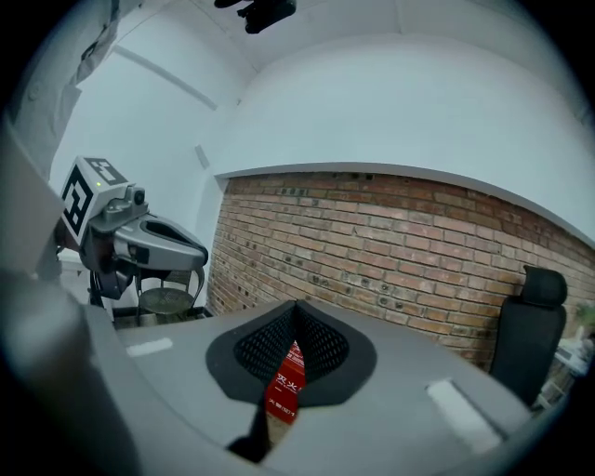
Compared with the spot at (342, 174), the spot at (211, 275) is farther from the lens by 49 centimetres.
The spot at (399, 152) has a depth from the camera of 46 centimetres.
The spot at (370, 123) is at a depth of 53 centimetres.
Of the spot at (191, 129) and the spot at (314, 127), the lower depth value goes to the spot at (314, 127).
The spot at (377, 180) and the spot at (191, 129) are 155 centimetres apart.
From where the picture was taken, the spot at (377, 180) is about 63 centimetres away.
